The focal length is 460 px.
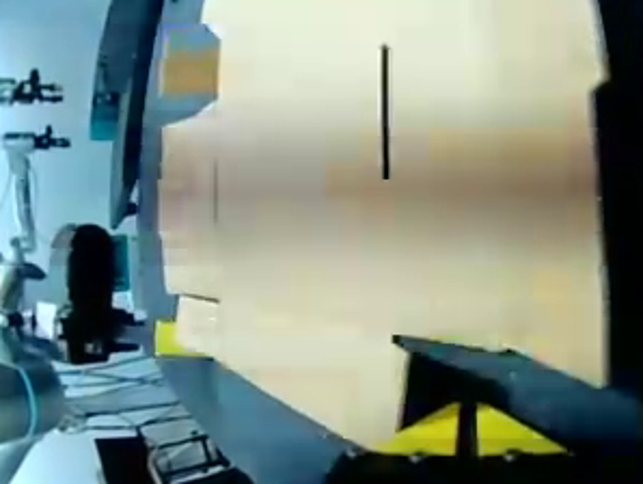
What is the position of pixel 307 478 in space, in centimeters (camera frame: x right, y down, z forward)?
(-1.4, 11.8, 20.8)

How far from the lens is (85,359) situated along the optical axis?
0.329 m

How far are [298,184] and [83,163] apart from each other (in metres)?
3.075

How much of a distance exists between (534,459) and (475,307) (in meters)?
0.040

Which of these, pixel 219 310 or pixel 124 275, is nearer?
pixel 219 310

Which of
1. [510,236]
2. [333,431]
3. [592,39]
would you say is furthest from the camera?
[333,431]

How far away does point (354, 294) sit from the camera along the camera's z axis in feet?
0.491

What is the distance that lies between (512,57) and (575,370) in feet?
0.231

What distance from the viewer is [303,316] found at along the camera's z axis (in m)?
0.184

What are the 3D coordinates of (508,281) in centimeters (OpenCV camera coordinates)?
(4.1, 0.9, 9.3)

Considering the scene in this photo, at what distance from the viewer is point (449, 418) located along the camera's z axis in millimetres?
98

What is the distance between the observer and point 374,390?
0.139 metres

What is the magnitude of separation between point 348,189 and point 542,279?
0.266 ft

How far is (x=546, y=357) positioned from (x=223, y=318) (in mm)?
232

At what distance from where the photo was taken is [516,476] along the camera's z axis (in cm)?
6.8

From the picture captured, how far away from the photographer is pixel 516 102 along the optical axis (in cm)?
8.9

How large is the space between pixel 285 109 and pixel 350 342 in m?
0.108

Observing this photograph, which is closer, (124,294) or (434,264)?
(434,264)

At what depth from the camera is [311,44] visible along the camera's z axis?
0.593ft

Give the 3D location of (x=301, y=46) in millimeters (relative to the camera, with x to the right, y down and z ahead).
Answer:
(-13, -85, 189)

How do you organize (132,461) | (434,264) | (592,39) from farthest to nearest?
(132,461), (434,264), (592,39)

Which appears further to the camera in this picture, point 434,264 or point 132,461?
point 132,461

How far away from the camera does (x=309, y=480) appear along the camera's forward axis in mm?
207
